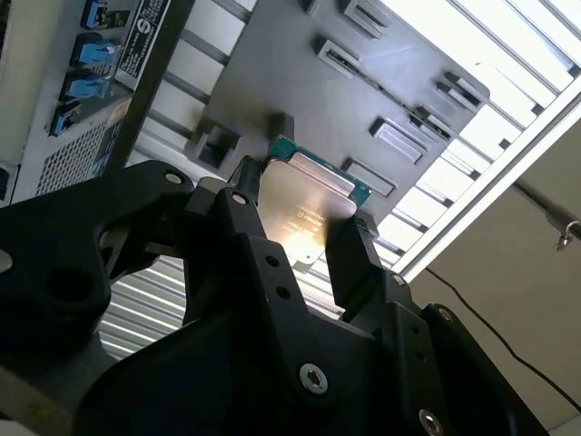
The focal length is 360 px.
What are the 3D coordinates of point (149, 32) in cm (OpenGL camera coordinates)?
(-11.2, 14.8, -28.4)

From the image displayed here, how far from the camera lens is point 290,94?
1.065ft

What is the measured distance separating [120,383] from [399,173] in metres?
0.346

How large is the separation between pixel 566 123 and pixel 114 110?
41.4cm

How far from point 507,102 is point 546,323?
172.1 cm

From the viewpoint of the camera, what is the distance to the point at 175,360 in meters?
0.063

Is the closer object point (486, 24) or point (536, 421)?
point (536, 421)

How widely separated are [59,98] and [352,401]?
7.79 inches

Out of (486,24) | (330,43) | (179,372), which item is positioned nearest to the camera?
(179,372)

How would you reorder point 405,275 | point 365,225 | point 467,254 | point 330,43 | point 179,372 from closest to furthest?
point 179,372 < point 365,225 < point 330,43 < point 405,275 < point 467,254

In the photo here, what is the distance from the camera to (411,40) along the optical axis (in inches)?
11.89

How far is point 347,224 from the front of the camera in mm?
144

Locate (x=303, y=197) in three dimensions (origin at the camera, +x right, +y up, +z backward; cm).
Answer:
(0.5, 0.8, -14.0)

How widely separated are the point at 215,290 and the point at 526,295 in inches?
71.03

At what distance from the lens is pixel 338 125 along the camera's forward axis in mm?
340

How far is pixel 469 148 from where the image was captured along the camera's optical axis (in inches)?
14.20

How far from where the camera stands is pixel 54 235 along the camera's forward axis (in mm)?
68

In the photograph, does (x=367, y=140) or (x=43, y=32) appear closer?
(x=43, y=32)

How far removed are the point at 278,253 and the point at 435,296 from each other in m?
1.607

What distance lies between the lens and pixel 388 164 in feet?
1.181

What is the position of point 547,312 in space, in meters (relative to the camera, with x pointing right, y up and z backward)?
(1.153, -0.423, -1.586)

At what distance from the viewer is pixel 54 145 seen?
0.208 metres

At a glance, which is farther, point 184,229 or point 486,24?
point 486,24
